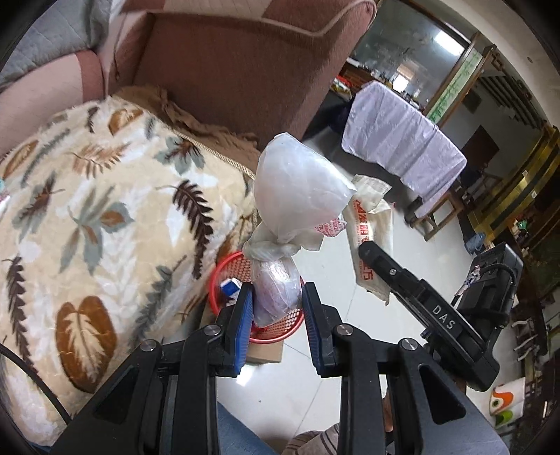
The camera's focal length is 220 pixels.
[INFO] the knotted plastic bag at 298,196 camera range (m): 0.09
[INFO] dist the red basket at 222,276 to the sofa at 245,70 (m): 0.52
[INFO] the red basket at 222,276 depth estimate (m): 0.46
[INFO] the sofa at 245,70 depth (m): 0.44
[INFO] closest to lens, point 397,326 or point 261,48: point 261,48
